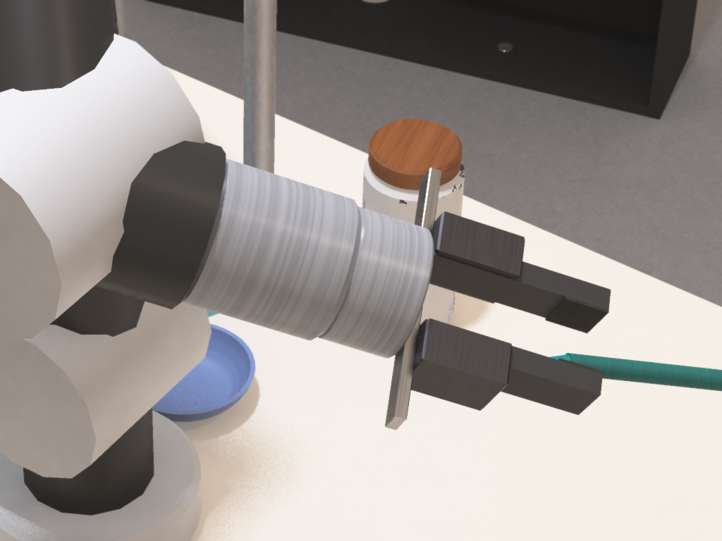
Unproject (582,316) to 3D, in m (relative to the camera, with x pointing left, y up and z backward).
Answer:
(-0.104, -0.022, -1.161)

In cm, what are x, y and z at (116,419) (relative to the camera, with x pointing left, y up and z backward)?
(13.1, -8.0, -133.0)

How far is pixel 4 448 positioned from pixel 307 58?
2.109 m

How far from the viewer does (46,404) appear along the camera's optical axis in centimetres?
132.6

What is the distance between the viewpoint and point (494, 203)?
10.488ft

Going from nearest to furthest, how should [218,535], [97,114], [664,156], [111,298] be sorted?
1. [97,114]
2. [111,298]
3. [218,535]
4. [664,156]

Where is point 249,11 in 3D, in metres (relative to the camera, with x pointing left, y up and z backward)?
(0.065, 0.152, -1.457)

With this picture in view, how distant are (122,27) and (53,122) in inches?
25.35

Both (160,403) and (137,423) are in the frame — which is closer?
(137,423)

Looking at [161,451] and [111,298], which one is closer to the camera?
[111,298]

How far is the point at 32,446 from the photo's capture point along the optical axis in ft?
4.443

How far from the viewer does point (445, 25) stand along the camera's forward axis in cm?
348.3

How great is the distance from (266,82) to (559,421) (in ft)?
0.906

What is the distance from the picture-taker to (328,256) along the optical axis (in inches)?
42.90

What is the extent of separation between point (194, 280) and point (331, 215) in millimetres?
67

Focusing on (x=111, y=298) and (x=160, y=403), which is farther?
(x=160, y=403)

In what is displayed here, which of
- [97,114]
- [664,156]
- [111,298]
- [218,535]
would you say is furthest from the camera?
[664,156]

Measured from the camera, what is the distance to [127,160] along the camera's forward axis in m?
1.062

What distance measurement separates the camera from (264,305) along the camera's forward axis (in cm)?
109.4

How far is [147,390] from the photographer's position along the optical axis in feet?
4.426

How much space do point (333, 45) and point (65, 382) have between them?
2.194 metres

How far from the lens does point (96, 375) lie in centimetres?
131.5

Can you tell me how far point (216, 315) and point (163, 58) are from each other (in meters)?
1.870
